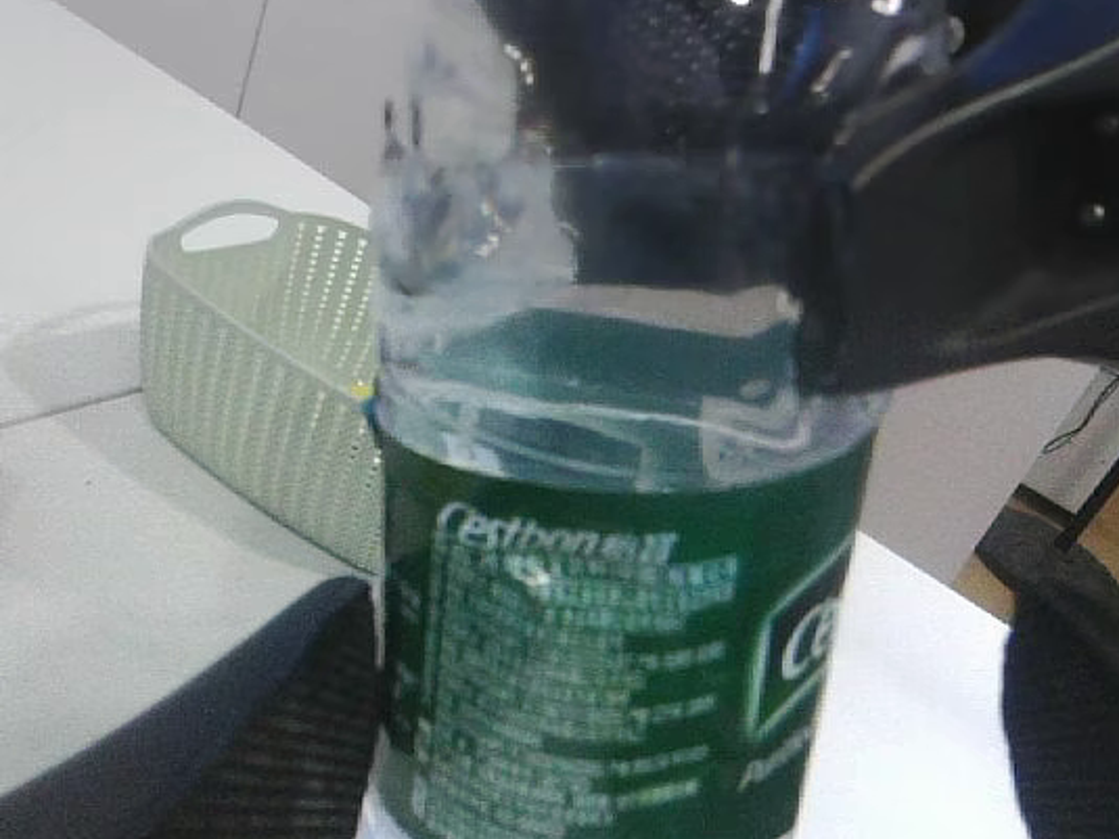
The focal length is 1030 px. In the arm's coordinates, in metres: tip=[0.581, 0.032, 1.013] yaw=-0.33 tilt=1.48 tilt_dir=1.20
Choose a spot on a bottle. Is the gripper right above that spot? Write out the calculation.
Bottle: at (609, 687)
Where the gripper would land: (691, 650)
Error right in the image ~ -0.013 m
Error up in the image ~ -0.021 m
Image right, in the arm's axes = (cos(yaw), sin(yaw)) = (cos(-0.33), sin(-0.33)) = (0.946, -0.324)
Image up, in the arm's axes = (-sin(yaw), cos(yaw)) = (0.324, 0.946)
Move = error right * image right + error up * image up = -0.013 * (0.946, -0.324) + (-0.021) * (0.324, 0.946) = (-0.019, -0.016) m
New position = tip + move = (0.581, 0.032) + (-0.019, -0.016) = (0.562, 0.016) m
Distance to move = sqrt((-0.019)**2 + (-0.016)**2) = 0.025 m
Lined up (within 0.02 m)? 0.025 >= 0.02, so no
